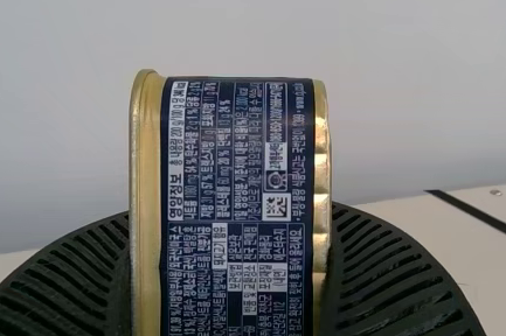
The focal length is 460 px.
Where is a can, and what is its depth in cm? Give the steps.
Position in the image: (231, 152)
Edges: (130, 247), (328, 247)
Size in pixels = 328 - 130 = 198 px
Real size ≈ 4.5 cm
Depth = focal length × real size / size in pixels = 460 × 4.5 / 198 = 10.5 cm
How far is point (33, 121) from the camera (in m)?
0.349
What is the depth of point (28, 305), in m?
0.088
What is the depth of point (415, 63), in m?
0.517
